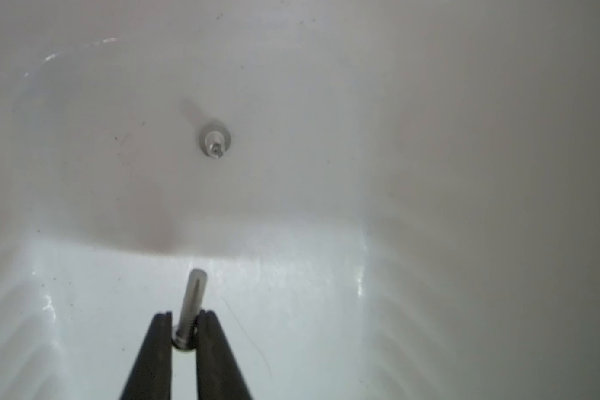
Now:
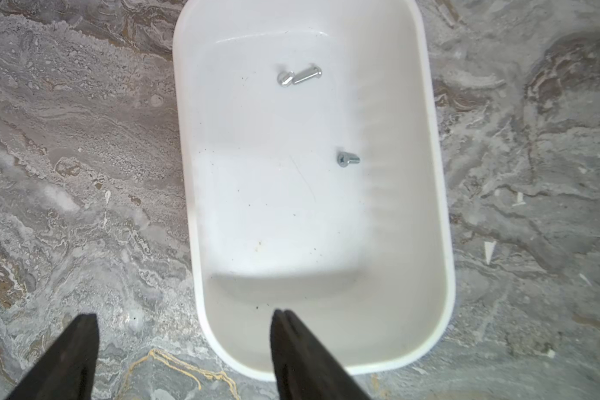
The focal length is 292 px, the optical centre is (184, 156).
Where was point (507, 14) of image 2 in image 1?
out of view
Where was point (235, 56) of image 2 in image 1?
[141, 90]
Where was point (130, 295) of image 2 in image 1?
out of view
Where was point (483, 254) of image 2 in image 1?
out of view
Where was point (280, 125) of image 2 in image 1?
[247, 243]
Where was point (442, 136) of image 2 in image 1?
out of view
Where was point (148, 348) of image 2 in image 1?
out of view
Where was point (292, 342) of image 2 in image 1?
on the gripper
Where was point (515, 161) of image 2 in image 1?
out of view
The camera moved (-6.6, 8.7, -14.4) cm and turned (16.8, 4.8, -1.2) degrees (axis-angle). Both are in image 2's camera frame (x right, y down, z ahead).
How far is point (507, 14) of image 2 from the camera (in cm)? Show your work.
Same point in image 1: out of view, so can't triangulate
Estimated depth: about 24.8 cm
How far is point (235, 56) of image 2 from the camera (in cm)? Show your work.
Same point in image 1: (141, 90)
Lens distortion: small
Corrected for the turn = (141, 90) rotated by (-16.8, -4.8, 1.2) degrees = (117, 175)
Parallax in y = 175 - 56 = 119 px
Pixels from centre = 175 - 156 = 19 px
Depth = (focal length * move down - pixels from centre * move ahead) / parallax = (292 * 8.7 - 19 * (-14.4)) / 119 = (2540.4 - (-273.6)) / 119 = 2814 / 119 = 23.6 cm
